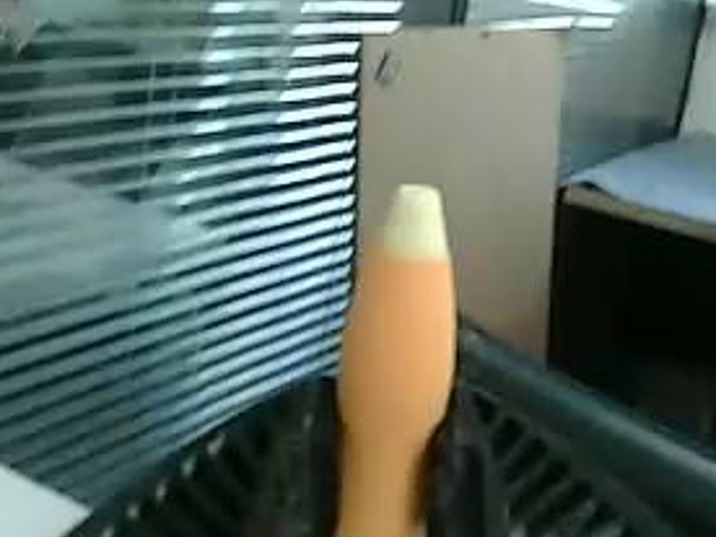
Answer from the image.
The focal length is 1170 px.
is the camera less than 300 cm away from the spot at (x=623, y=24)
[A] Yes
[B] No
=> A
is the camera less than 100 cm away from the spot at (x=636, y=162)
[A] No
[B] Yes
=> A
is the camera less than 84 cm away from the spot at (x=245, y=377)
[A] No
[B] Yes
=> A
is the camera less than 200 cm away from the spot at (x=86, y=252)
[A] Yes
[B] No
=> A
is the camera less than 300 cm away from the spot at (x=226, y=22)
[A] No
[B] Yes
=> B
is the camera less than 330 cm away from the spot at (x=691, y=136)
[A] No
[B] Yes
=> B
